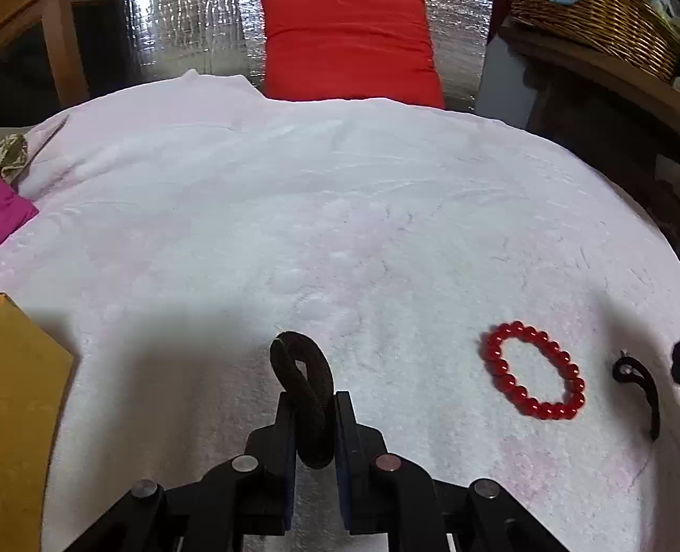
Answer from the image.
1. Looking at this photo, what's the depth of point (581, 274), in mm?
219 mm
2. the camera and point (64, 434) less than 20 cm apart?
Yep
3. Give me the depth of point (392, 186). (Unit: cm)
27.6 cm
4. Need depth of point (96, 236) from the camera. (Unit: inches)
9.0 in
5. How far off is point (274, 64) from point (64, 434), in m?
0.741 m
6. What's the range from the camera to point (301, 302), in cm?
18.0 cm
